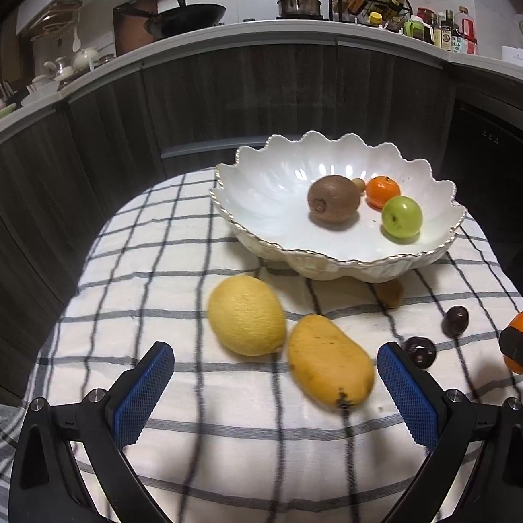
(1) Suppose the lemon and the green apple switched positions. On which side of the green apple would the lemon then be, left or right?
Solution: Right
(2) A box must be placed so both the kiwi and the lemon are to its right in the image. Which one should it sit just beside, the kiwi or the lemon?
Solution: The lemon
(3) Would the green apple appear on the left or right if this photo were shown mirrored?
Solution: Left
(4) To hide the small mandarin seen at [381, 192], which half of the photo should you cover, the left or right?
Solution: Right
(5) Assuming the kiwi and the yellow mango were identical in real size, which would cover fewer pixels, the kiwi or the yellow mango?
Solution: The kiwi
